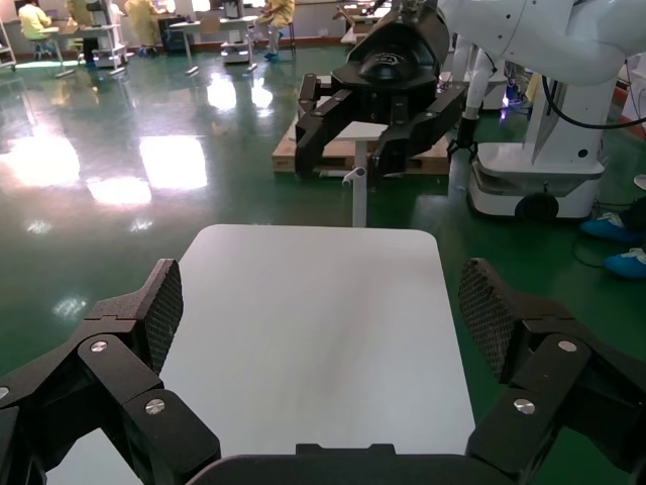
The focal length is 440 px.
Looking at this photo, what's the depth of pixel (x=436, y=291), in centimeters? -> Somewhere near 87.3 cm.
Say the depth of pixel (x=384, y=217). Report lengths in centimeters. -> The camera is 227.8 cm from pixel (x=384, y=217).
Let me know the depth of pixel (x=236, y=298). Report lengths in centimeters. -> 80.0 cm or so.
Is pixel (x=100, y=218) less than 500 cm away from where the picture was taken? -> yes
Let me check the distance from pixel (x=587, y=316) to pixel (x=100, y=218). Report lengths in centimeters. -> Roughly 247.3 cm.
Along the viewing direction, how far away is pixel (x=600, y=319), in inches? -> Depth: 68.4 in.
